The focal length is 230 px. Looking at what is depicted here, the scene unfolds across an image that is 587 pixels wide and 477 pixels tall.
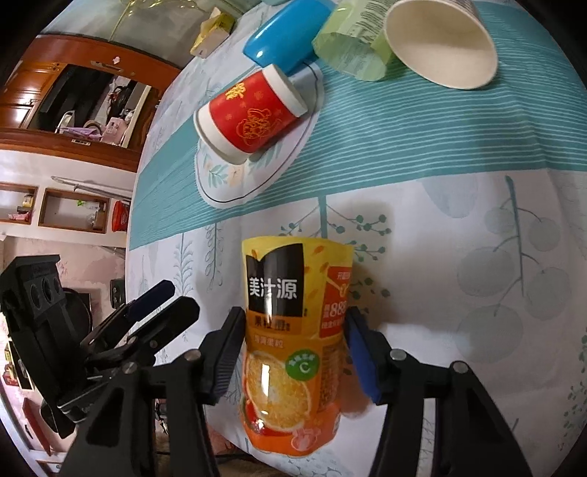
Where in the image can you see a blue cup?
(286, 33)

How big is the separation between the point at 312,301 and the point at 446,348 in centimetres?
8.4

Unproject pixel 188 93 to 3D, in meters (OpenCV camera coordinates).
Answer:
(-0.237, -0.357, 0.367)

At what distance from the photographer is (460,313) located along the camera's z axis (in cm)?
9.4

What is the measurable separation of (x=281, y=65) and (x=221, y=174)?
134mm

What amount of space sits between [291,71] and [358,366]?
0.839 ft

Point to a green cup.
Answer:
(352, 47)

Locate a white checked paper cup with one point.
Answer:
[440,44]

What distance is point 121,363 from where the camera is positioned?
0.083m

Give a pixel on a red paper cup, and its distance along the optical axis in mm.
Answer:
(249,117), 142 mm

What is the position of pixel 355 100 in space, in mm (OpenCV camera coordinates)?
(47, -117, 139)

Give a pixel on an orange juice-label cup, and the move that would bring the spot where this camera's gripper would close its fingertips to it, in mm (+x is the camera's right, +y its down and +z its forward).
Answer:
(294, 330), offset (-1, -4, -38)

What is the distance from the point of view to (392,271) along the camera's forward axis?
0.394ft

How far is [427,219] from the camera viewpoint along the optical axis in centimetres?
10.9

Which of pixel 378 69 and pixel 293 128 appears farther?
pixel 293 128

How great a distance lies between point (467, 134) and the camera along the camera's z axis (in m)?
0.092

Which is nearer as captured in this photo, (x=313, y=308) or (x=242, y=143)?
(x=313, y=308)

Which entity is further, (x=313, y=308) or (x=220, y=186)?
(x=220, y=186)

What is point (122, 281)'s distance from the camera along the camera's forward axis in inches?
48.50

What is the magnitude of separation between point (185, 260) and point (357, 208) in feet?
0.728

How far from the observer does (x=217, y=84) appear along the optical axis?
279 millimetres

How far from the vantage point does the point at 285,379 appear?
0.089 metres
